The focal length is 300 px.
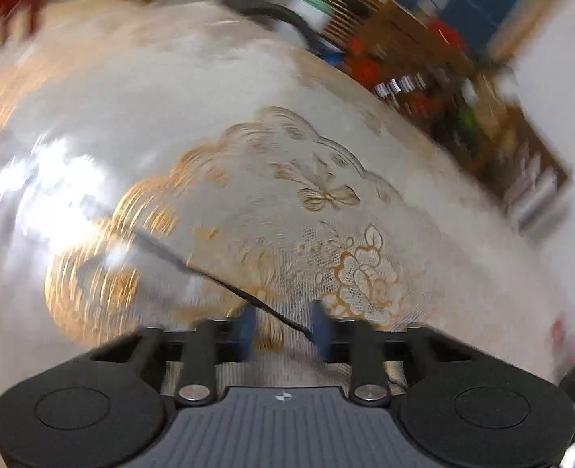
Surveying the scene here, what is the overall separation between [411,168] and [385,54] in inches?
31.81

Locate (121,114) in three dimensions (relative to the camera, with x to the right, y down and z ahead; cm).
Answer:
(-14.1, -10.2, 21.5)

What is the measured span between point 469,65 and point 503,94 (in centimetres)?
111.1

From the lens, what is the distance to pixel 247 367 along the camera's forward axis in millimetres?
153

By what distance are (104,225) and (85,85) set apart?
168 mm

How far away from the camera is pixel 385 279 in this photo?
0.24 m

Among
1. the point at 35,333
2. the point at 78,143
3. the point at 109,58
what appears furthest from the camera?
the point at 109,58

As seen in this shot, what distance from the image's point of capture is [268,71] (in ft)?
1.19

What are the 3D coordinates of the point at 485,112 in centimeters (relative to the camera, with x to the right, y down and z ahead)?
(103.2, -63.3, 123.1)

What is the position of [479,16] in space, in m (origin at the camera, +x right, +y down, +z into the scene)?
(1.291, -1.456, 1.308)

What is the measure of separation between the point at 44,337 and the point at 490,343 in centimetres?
37.3

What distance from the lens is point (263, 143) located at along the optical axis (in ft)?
0.87

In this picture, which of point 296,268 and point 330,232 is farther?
point 330,232

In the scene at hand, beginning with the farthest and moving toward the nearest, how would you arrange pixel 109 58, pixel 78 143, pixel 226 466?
pixel 109 58, pixel 78 143, pixel 226 466

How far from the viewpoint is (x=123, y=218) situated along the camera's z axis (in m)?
0.17

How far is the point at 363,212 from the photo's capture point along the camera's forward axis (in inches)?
10.70

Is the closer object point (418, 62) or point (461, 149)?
point (418, 62)

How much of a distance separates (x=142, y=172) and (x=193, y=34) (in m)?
0.30

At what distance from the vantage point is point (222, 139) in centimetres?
24.8

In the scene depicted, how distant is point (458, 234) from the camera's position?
0.34 m

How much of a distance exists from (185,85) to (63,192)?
17.5 centimetres

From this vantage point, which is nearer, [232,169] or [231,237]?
[231,237]

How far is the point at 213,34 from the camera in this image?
38.0cm
